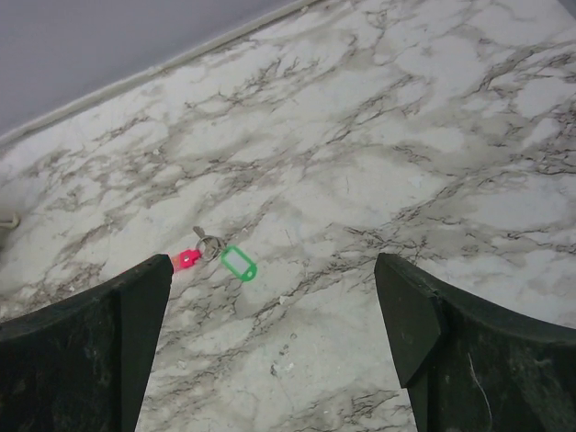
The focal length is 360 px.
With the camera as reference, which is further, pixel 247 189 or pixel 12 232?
pixel 12 232

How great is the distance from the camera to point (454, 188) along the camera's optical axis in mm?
348

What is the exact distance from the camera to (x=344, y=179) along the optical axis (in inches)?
15.32

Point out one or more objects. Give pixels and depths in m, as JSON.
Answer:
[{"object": "pink strip", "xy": [186, 261], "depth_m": 0.408}]

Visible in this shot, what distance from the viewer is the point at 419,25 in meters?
0.44

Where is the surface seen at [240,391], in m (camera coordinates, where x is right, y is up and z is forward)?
(-0.045, -0.164, 0.336)

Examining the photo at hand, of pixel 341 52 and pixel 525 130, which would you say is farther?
pixel 341 52

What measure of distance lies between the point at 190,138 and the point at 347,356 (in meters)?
0.34

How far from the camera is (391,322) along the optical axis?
0.13 meters

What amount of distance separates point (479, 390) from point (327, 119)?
38.5 centimetres

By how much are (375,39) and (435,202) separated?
238 mm

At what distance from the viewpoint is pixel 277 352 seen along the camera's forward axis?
33.9 cm

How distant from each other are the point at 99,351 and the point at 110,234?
1.362 feet

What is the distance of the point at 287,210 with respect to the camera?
15.61 inches

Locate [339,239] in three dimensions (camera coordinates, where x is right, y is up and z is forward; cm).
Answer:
(5.2, -2.4, 36.4)

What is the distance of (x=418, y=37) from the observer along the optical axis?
0.43 metres

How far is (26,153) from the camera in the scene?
23.47 inches

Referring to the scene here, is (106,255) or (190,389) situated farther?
(106,255)
